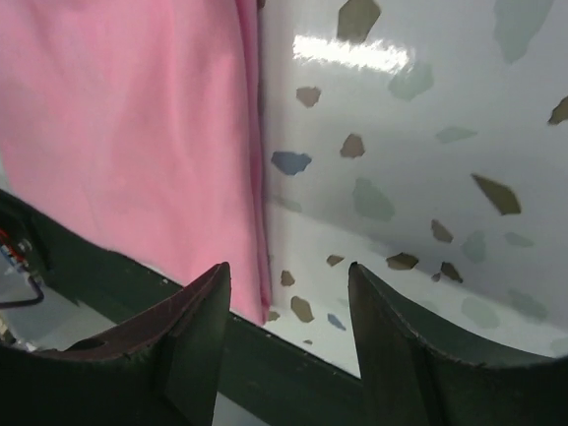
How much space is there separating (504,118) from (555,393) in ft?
0.30

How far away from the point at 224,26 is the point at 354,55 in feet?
0.14

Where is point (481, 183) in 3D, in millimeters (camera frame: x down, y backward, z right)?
(-9, -121, 63)

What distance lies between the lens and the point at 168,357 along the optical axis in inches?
2.86

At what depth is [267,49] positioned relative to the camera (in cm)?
14.0

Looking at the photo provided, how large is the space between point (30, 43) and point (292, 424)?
29.1cm

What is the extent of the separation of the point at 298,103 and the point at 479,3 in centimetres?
6.5

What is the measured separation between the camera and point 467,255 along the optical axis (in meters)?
0.14

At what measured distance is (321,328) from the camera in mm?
209

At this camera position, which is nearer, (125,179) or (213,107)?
(213,107)

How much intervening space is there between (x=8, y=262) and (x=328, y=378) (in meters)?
0.47

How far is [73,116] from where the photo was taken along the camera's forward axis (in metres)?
0.22

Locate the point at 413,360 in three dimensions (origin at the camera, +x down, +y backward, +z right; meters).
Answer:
(0.026, -0.067, 0.023)

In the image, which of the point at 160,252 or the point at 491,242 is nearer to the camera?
the point at 491,242

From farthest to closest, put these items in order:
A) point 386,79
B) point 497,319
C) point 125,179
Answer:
1. point 125,179
2. point 497,319
3. point 386,79

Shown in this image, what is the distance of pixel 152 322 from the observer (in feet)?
0.28

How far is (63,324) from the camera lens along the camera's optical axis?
1.675 feet

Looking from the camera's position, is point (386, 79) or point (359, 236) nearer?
point (386, 79)

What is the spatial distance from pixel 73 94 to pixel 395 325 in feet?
0.67

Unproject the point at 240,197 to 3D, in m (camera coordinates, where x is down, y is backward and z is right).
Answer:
(-0.007, -0.170, -0.019)

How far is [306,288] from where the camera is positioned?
198 millimetres

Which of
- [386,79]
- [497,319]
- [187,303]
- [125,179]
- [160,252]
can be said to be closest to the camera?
[187,303]

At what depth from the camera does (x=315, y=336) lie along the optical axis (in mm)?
217
